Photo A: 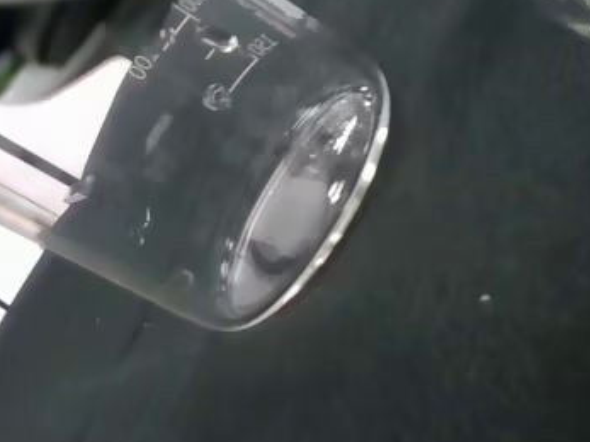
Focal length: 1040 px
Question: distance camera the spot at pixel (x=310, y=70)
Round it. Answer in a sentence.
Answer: In this image, the depth of the spot at pixel (x=310, y=70) is roughly 0.19 m.

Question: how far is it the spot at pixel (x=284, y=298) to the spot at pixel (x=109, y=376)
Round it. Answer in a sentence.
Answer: From the spot at pixel (x=284, y=298) to the spot at pixel (x=109, y=376) it is 0.10 m.

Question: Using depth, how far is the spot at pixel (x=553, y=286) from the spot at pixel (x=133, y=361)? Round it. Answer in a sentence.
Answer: From the spot at pixel (x=553, y=286) to the spot at pixel (x=133, y=361) it is 0.16 m.

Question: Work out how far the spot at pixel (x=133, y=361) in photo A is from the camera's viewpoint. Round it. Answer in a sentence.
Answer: Seen from the camera, the spot at pixel (x=133, y=361) in photo A lies at a depth of 0.26 m.

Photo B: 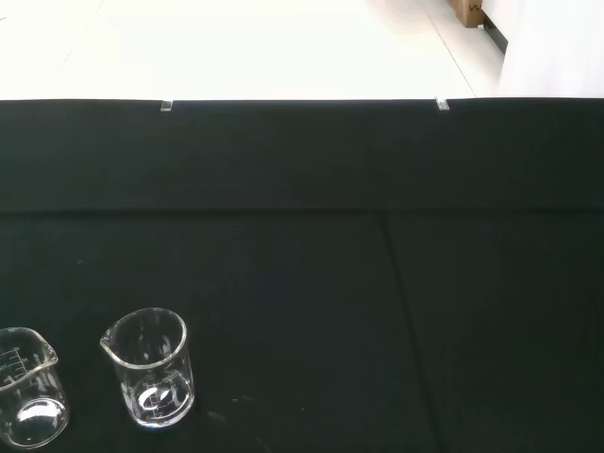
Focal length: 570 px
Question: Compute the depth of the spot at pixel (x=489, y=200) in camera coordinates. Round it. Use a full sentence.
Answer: The distance from the camera to the spot at pixel (x=489, y=200) comes out to 0.83 m.

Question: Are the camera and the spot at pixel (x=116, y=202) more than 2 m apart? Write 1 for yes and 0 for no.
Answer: 0

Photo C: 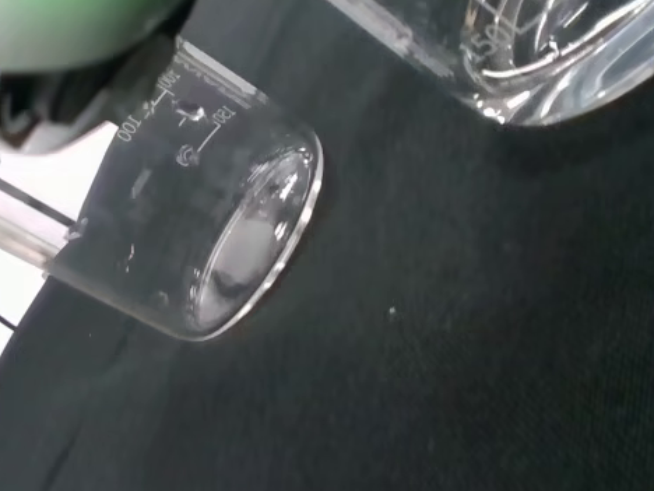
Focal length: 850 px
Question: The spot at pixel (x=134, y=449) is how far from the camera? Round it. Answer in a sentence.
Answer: Measured from the camera, the spot at pixel (x=134, y=449) is 0.21 m away.

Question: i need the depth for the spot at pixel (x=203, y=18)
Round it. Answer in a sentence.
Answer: The spot at pixel (x=203, y=18) lies at roughly 0.48 m from the camera.

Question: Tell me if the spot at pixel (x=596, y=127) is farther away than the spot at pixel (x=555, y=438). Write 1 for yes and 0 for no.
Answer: 1

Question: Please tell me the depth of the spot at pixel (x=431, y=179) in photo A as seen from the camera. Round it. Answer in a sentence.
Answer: The depth of the spot at pixel (x=431, y=179) in photo A is 0.16 m.

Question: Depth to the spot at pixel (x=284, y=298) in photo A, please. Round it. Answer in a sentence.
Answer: The photo places the spot at pixel (x=284, y=298) in photo A at a depth of 0.19 m.

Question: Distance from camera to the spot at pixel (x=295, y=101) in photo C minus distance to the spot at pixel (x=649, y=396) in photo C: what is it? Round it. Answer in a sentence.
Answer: Depth-wise, the spot at pixel (x=295, y=101) in photo C exceeds the spot at pixel (x=649, y=396) in photo C by 0.16 m.

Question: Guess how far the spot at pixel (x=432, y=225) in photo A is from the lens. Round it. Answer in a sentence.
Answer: Along the camera's viewing axis, the spot at pixel (x=432, y=225) in photo A is 0.15 m out.

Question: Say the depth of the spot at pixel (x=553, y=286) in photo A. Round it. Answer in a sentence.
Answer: The spot at pixel (x=553, y=286) in photo A is at a depth of 0.12 m.

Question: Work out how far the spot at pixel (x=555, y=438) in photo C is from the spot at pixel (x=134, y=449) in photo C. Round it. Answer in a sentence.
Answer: The actual distance between the spot at pixel (x=555, y=438) in photo C and the spot at pixel (x=134, y=449) in photo C is close to 0.14 m.

